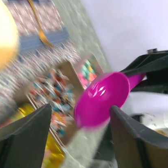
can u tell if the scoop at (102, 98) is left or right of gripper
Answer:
right
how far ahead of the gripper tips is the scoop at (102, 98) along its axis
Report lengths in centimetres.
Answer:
6.1
